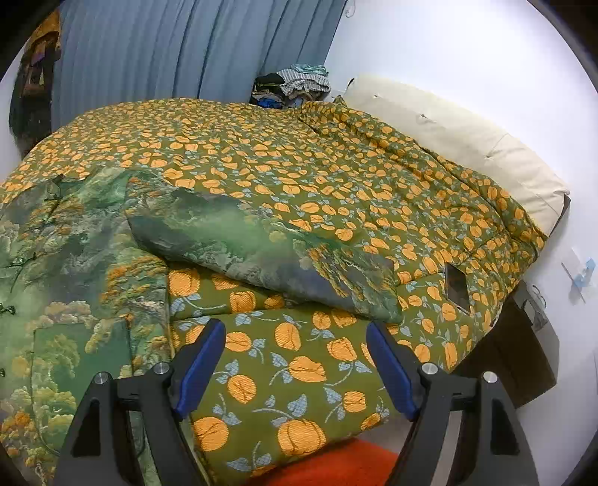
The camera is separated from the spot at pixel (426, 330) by 314 mm.
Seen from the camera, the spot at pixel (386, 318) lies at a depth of 299 mm.
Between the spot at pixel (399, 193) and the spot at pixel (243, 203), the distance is 576 mm.
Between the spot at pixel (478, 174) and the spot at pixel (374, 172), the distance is 466 mm.
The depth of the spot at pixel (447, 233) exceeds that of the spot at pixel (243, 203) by 205 mm.
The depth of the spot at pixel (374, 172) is 807 mm.
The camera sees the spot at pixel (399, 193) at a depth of 712 mm.
